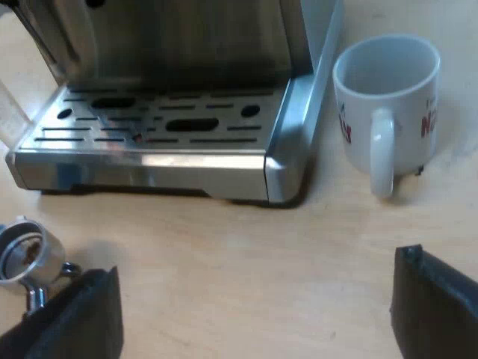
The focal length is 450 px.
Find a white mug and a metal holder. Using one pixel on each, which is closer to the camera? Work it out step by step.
White mug: at (389, 105), depth ≈ 34.4 cm
Metal holder: at (22, 254), depth ≈ 39.7 cm
Depths: 34.4 < 39.7
Answer: white mug
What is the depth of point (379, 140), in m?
0.341
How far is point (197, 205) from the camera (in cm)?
44.7
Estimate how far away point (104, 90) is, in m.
0.521
